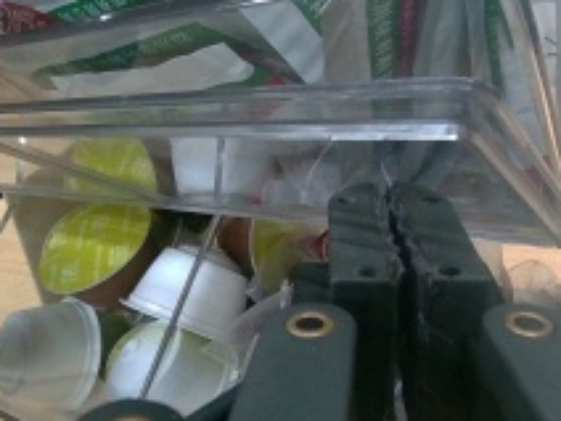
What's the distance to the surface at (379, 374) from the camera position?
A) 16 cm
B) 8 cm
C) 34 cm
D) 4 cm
B
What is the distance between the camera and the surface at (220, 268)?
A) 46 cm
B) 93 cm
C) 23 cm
C
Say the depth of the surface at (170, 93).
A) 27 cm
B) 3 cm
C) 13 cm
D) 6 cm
C
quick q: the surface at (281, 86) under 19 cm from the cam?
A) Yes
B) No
A
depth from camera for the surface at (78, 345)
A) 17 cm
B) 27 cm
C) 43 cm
B
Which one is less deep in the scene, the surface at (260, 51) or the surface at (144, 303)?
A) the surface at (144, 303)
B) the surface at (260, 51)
B
